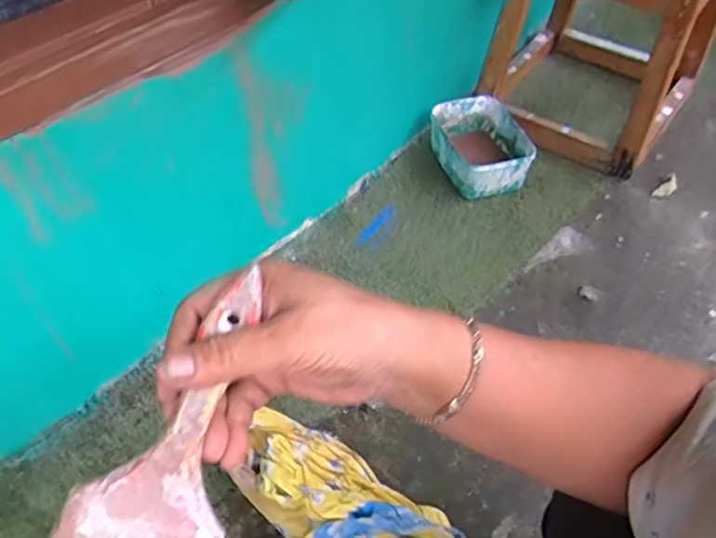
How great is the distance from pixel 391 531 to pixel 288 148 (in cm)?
56.5

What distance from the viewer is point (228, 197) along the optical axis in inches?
33.88

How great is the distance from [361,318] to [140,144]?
20.27 inches

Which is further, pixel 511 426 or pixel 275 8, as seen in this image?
pixel 275 8

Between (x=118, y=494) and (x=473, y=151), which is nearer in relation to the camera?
(x=118, y=494)

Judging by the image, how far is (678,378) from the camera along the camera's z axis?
1.113 ft

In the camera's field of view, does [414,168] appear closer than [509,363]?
No

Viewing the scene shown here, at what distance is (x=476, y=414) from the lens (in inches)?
12.44

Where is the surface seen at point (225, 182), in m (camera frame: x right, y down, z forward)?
(-0.188, -0.122, 0.830)

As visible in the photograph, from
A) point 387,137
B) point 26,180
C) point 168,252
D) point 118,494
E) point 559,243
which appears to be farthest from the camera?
point 387,137

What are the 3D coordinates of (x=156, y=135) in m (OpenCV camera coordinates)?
(-0.242, -0.160, 0.702)

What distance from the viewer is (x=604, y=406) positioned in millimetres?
315

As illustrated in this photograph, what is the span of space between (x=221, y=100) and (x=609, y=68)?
1.108 meters

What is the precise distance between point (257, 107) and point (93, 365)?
1.362ft

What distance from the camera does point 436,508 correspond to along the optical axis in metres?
0.726

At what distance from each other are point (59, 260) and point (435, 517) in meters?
0.539

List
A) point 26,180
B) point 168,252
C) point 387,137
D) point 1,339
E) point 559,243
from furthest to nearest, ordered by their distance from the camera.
point 387,137 → point 559,243 → point 168,252 → point 1,339 → point 26,180

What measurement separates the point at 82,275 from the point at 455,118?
801mm

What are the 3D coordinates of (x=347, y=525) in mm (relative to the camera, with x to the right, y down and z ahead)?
(-12, 289, 660)

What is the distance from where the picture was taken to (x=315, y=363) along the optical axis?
0.270 meters

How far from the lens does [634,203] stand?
1.127m

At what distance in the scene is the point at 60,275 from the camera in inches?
26.76

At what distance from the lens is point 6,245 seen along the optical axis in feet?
2.013
